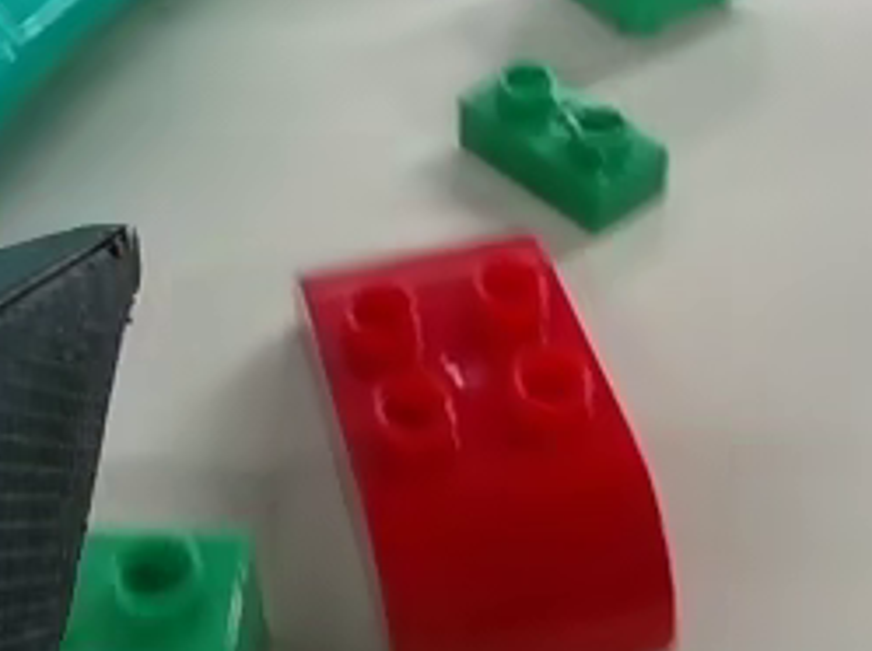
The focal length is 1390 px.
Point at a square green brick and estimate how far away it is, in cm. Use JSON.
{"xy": [565, 148], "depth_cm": 20.5}
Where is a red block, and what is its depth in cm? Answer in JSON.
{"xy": [502, 491], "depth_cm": 14.5}
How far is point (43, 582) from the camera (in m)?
0.083
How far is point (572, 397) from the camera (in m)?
0.151
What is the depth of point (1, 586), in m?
0.076
